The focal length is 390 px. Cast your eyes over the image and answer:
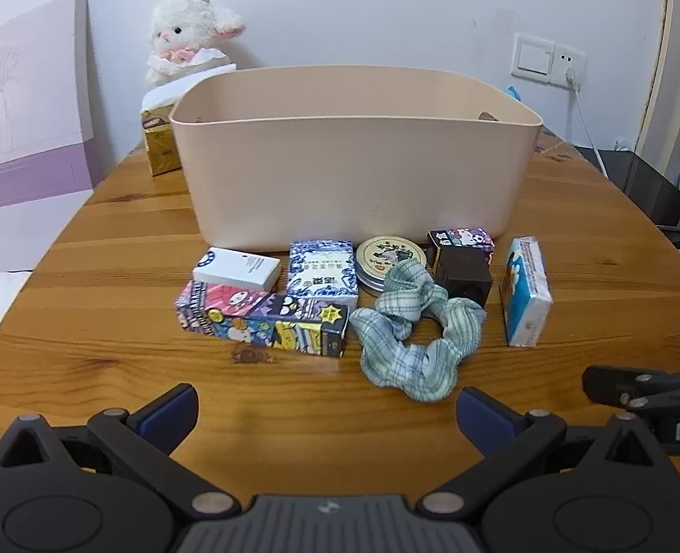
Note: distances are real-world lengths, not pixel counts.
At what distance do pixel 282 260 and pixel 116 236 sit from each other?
0.18 metres

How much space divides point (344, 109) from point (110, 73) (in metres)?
0.50

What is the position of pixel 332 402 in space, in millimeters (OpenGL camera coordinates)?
(-4, -71, -216)

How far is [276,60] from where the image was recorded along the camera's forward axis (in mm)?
609

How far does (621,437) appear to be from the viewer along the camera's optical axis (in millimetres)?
74

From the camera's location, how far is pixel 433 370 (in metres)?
0.21

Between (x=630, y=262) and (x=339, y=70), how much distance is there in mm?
374

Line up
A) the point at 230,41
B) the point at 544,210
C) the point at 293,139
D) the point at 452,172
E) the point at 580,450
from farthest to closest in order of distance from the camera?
the point at 230,41
the point at 544,210
the point at 452,172
the point at 293,139
the point at 580,450

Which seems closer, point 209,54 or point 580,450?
point 580,450

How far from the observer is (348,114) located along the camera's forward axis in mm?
422

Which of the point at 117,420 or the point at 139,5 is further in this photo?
the point at 139,5

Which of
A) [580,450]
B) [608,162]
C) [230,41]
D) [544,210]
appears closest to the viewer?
[580,450]

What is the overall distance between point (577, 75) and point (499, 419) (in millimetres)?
789

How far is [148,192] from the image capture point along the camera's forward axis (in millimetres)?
409

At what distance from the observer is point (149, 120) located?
0.41 m

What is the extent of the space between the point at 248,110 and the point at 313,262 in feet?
0.75

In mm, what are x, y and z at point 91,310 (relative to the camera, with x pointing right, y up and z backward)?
(-196, -25, -266)

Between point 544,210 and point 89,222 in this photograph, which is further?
point 544,210

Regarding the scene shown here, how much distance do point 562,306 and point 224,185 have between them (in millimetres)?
272

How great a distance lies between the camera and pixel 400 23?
0.58m

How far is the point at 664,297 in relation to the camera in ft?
0.96

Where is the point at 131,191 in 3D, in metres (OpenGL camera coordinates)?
(-0.246, 0.103, -0.414)

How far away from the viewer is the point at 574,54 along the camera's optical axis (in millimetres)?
592
